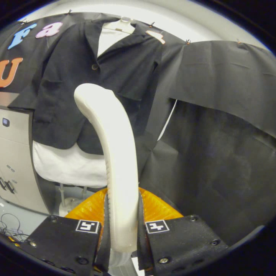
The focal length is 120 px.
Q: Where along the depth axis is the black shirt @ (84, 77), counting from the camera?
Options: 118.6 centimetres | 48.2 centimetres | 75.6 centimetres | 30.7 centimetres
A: 30.7 centimetres
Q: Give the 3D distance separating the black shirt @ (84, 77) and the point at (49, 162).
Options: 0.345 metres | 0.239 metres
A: 0.345 metres
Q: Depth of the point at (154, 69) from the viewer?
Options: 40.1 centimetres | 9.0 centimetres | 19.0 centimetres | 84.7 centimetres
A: 40.1 centimetres
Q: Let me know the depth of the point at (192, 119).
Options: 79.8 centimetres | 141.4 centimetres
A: 79.8 centimetres
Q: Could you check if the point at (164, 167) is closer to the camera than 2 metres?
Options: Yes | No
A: Yes
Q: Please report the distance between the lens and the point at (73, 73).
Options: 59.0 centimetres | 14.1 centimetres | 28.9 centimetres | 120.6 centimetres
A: 28.9 centimetres
